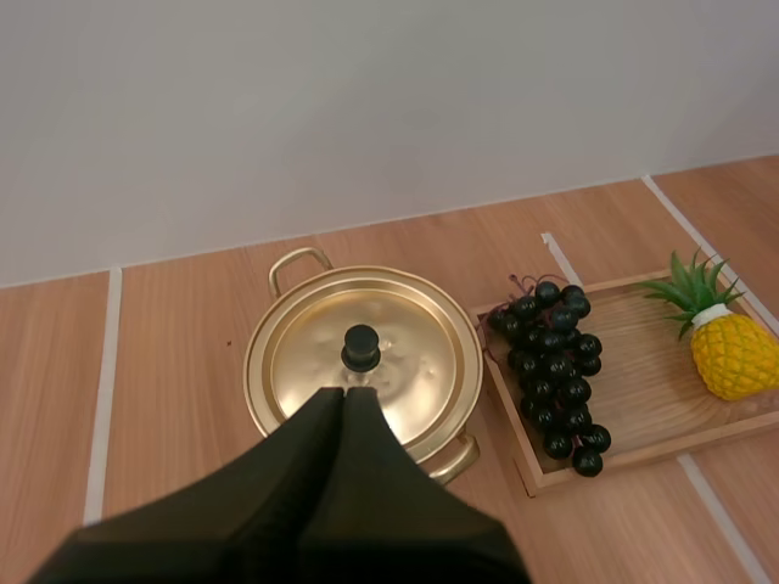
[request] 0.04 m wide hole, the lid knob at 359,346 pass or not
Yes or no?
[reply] yes
